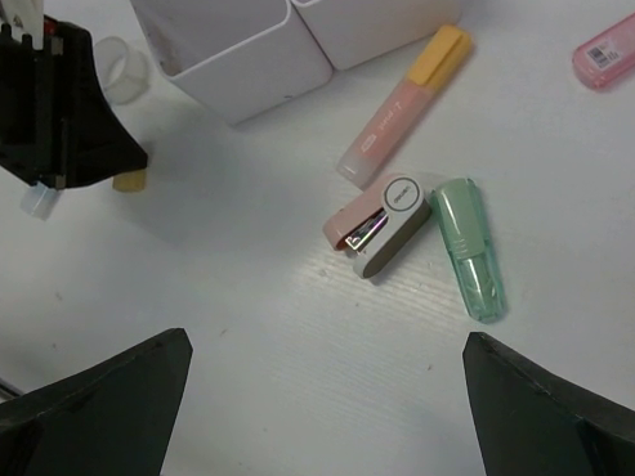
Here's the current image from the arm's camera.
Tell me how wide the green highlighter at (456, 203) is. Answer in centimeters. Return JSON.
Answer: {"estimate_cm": 2.4}
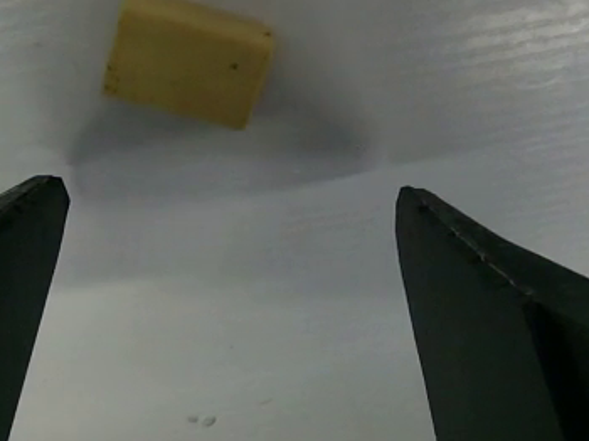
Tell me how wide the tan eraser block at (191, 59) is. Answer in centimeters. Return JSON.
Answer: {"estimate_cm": 3.2}
